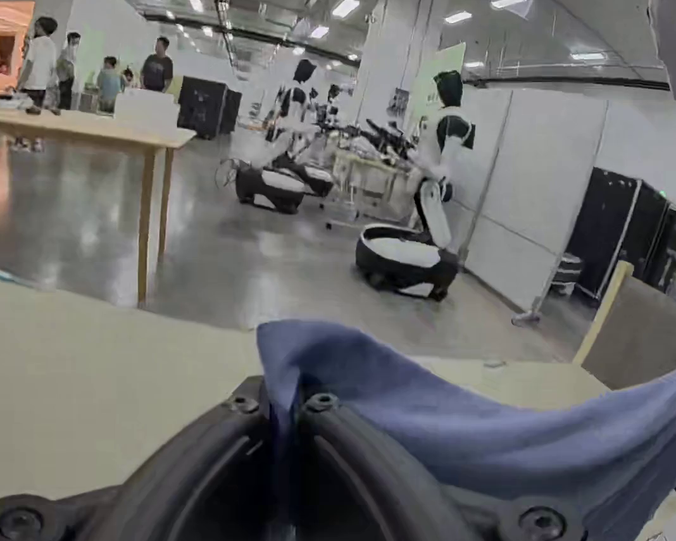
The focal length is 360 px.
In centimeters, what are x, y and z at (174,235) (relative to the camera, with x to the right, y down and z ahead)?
(-114.4, -23.3, 233.7)

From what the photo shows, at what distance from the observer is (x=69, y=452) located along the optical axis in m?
0.359

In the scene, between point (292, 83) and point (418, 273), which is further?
point (292, 83)

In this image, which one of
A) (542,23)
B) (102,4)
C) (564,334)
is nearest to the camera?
(564,334)

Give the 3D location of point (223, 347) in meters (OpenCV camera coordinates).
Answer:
(-0.234, 0.165, 0.717)

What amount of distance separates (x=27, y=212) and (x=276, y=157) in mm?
2379

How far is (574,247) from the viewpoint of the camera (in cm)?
376.1

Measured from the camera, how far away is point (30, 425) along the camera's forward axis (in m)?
0.357

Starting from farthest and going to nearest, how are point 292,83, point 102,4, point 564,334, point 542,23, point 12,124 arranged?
point 542,23 → point 102,4 → point 292,83 → point 564,334 → point 12,124

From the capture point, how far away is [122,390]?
1.653 ft

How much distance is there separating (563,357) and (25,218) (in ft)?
12.587

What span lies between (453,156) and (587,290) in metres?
2.735

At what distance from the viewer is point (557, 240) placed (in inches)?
95.23

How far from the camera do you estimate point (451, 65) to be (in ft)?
9.982

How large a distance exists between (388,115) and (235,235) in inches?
146.59

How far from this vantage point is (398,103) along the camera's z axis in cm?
519.8

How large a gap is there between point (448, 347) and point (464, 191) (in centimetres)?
196.6

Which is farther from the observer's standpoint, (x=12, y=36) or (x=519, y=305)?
(x=12, y=36)

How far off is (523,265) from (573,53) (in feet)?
23.930

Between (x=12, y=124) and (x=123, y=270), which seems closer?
(x=12, y=124)

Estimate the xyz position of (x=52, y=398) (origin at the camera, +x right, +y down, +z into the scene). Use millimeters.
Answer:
(-426, 219, 418)

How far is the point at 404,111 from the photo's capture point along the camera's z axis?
5.249 metres

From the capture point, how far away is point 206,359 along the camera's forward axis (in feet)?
2.168
